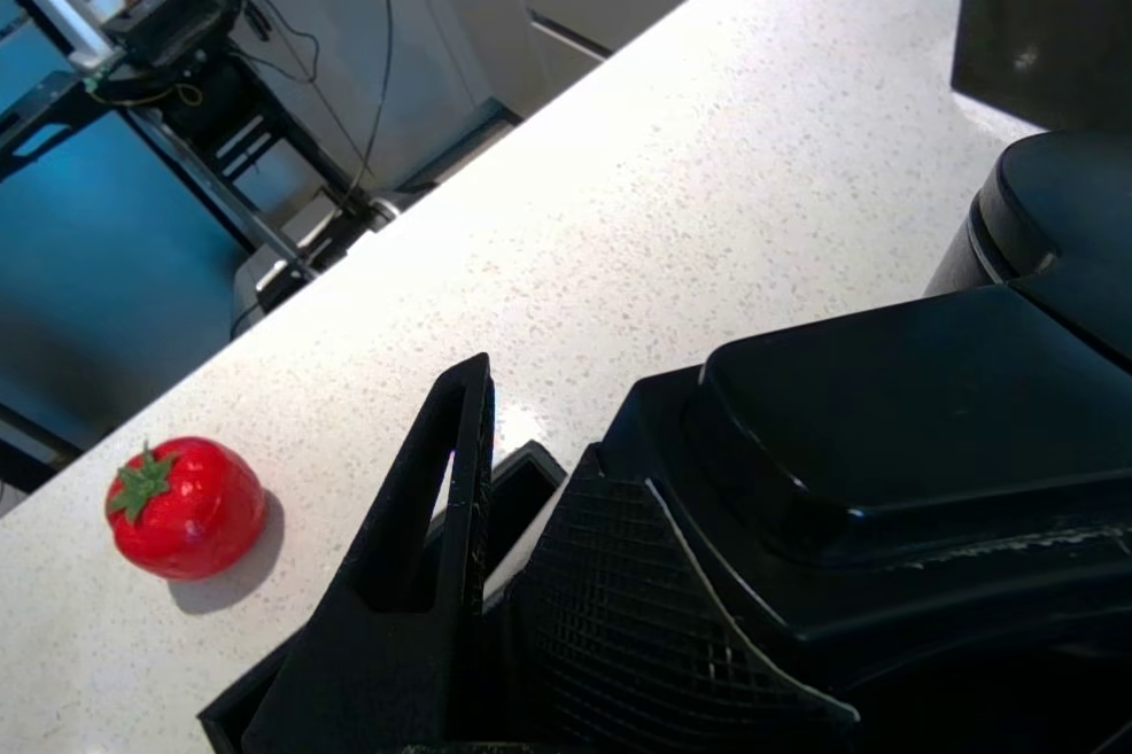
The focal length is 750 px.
To grasp the red toy fruit, the gripper must open about 0.074 m.
Relative to the camera, the red toy fruit sits at a depth of 0.382 m.
